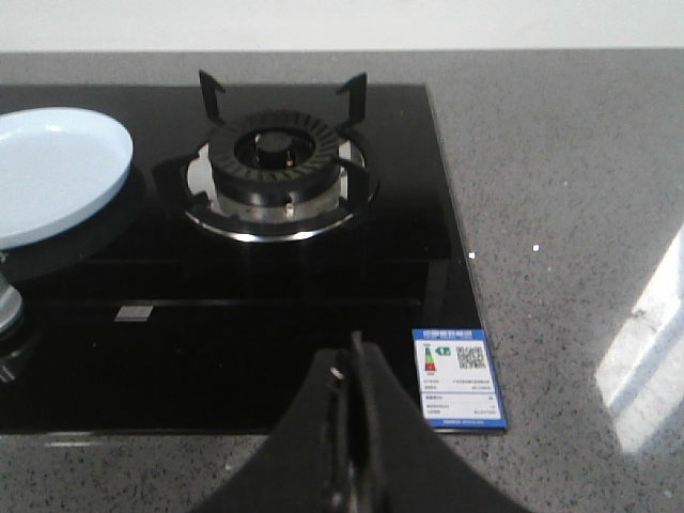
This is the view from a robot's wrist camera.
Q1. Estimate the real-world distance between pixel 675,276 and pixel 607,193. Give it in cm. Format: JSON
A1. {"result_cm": 9.7}

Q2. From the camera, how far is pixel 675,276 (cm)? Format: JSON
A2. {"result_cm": 38.4}

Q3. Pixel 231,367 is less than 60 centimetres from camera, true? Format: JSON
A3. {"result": true}

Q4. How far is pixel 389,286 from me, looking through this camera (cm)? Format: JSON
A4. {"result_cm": 36.7}

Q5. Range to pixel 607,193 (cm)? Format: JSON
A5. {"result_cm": 45.3}

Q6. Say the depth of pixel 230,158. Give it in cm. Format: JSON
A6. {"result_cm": 42.8}

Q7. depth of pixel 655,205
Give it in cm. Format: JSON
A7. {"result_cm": 44.2}

